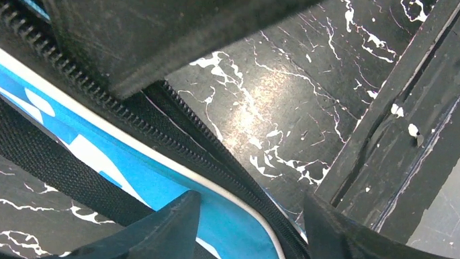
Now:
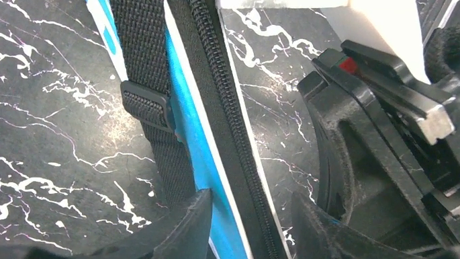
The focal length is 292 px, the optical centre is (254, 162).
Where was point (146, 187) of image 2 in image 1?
hidden
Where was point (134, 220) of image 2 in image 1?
hidden
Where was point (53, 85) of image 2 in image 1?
out of view
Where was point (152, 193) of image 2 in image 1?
hidden
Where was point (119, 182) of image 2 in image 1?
hidden
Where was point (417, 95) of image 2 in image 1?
out of view
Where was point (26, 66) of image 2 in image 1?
out of view
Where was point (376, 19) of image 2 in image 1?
out of view
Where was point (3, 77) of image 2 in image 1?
out of view
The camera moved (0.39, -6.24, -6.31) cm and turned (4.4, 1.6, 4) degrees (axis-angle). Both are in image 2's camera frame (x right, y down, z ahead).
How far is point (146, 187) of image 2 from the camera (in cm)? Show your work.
Same point in image 1: hidden, so can't triangulate
Estimated depth ≈ 31.2 cm
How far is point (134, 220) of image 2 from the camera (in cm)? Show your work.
Same point in image 1: hidden, so can't triangulate
Estimated depth ≈ 31.0 cm
